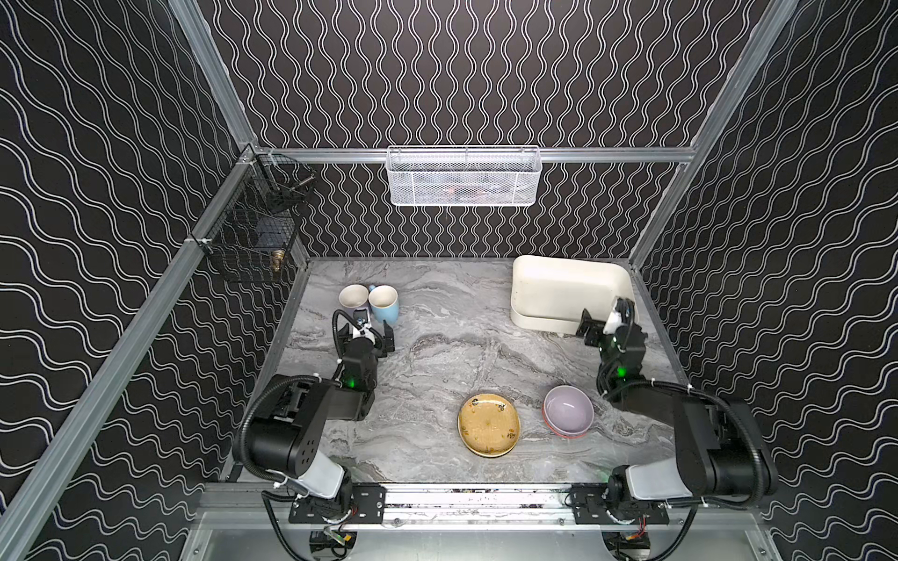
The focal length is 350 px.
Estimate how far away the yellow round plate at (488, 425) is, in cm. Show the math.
Physical span ~ 15.2 cm
Edge pixels: (462, 442), (515, 408)
Apparent span = sqrt((515 - 462)**2 + (442 - 408)**2) = 63 px
Depth = focal length * physical span / apparent span = 350 * 15.2 / 63 = 84.4 cm
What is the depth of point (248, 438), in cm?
45.9
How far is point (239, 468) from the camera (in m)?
0.81
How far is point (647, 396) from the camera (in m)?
0.61
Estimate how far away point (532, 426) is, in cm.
87.0
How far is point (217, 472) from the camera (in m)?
0.83
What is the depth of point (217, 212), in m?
0.77
